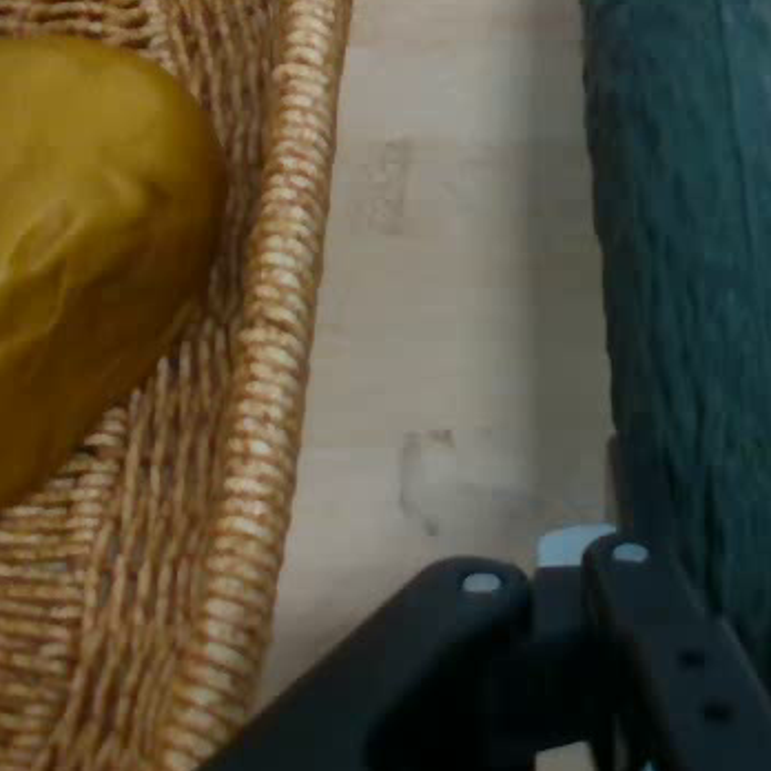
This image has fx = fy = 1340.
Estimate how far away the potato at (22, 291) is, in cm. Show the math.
Real span ≈ 7.9 cm
Edges: (22, 40), (22, 495)
Span in the image = 495 - 40 = 455 px
Distance = focal length · real span / span in the image = 1340 · 7.9 / 455 = 23.3 cm
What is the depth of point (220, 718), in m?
0.169
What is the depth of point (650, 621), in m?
0.128
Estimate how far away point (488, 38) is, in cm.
30.4
